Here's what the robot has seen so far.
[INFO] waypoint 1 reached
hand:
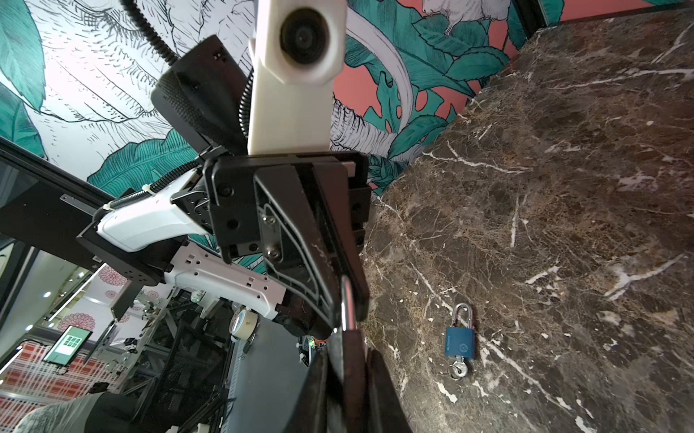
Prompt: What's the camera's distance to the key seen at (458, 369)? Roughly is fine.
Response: About 317 millimetres

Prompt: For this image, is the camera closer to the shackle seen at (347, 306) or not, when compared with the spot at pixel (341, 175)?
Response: Yes

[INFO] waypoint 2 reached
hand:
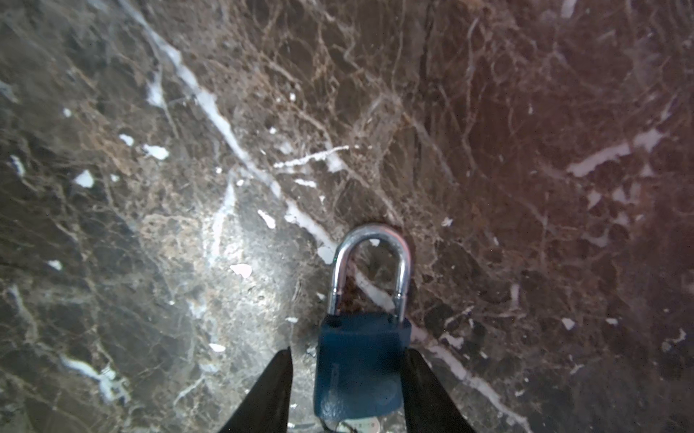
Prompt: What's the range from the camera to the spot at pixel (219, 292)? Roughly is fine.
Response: About 103 millimetres

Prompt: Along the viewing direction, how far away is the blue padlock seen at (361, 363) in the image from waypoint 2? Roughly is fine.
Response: About 92 millimetres

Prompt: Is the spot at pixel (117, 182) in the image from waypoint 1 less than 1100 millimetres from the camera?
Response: Yes

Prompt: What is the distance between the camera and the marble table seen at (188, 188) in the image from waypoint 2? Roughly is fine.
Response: About 98 millimetres

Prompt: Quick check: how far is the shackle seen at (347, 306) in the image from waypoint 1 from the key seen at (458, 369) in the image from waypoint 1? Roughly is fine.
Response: About 310 millimetres

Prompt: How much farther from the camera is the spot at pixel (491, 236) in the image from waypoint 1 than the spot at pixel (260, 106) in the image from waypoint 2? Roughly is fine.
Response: 291 millimetres

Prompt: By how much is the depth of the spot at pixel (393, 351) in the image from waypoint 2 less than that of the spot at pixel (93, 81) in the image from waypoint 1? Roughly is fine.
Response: 420 millimetres

